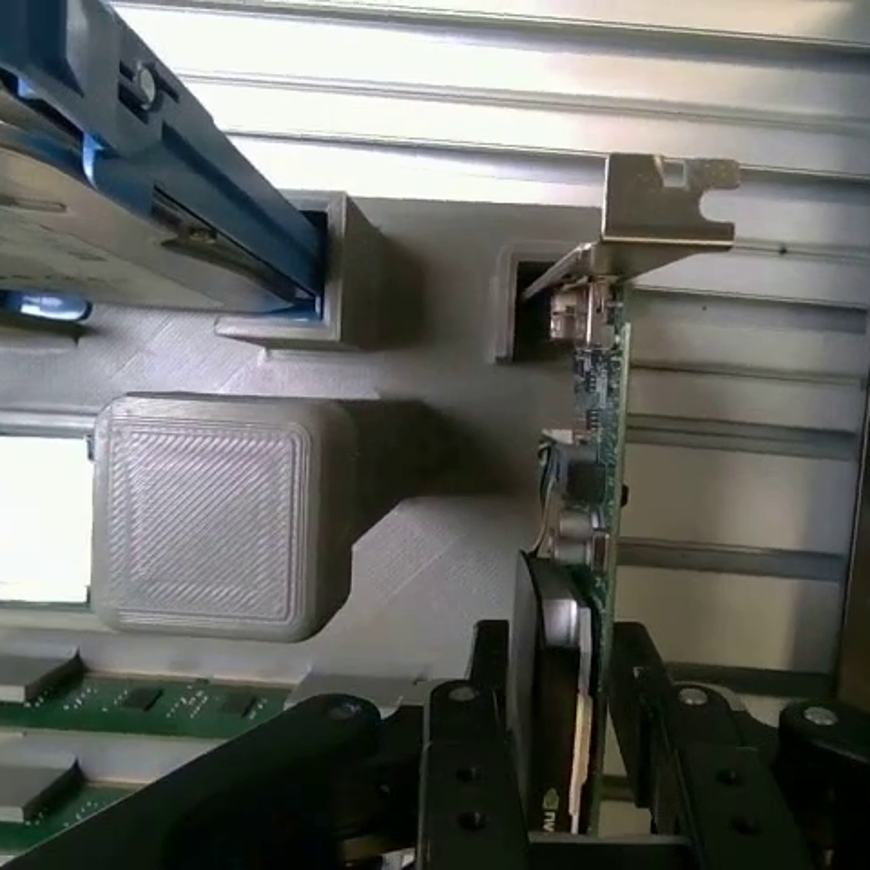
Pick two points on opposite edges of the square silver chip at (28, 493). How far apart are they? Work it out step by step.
Real span ≈ 5.3 cm
Edges: (26, 606), (30, 432)
Apparent span = √((30 - 26)² + (606 - 432)²) = 174 px
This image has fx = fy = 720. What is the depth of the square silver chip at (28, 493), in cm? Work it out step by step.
Depth = focal length · real span / apparent span = 720 · 5.3 / 174 = 21.9 cm
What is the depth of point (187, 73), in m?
0.225
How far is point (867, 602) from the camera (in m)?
0.210
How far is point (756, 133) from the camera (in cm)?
22.2
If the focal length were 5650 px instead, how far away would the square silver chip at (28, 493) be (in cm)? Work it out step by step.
Depth = focal length · real span / apparent span = 5650 · 5.3 / 174 = 172.1 cm
